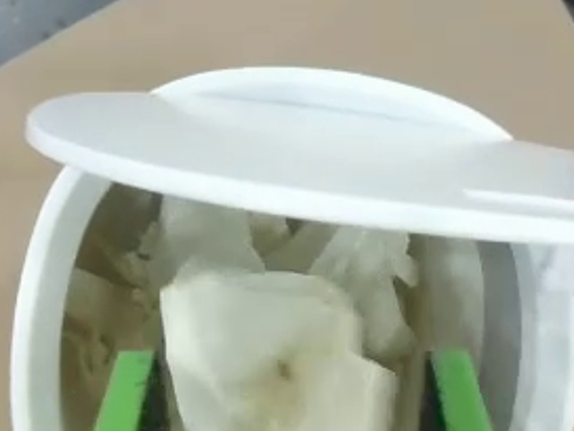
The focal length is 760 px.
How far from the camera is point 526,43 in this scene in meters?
0.323

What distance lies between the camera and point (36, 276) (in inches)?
6.08

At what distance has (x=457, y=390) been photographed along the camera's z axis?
0.126 m

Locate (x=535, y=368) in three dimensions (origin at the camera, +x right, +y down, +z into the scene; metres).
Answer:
(0.062, 0.039, 0.182)

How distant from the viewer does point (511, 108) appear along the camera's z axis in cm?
32.2

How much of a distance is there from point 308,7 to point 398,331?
0.135 m

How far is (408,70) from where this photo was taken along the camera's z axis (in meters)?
0.313

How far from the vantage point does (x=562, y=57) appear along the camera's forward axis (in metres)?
0.327

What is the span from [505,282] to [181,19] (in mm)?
169

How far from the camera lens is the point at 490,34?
1.050 ft

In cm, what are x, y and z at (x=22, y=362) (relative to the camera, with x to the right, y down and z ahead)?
(-5.6, 3.2, 15.4)

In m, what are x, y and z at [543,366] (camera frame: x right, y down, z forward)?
(0.063, 0.038, 0.179)

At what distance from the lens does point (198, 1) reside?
0.298 m

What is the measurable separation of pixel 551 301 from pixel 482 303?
47 mm

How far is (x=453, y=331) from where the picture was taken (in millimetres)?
248
